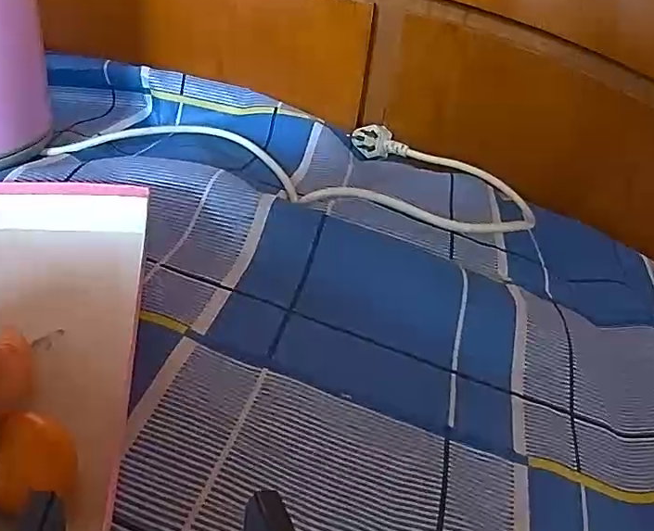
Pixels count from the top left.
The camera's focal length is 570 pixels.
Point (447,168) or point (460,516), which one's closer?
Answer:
Closer: point (460,516)
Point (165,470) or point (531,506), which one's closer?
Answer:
Closer: point (165,470)
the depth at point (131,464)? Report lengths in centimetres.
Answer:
The depth is 19.7 cm.
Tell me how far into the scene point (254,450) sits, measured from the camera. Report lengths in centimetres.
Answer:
22.3 cm or so.
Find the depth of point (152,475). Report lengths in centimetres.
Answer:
It's 19.7 cm away.
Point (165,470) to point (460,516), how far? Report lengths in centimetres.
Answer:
Straight line: 12.5 cm.
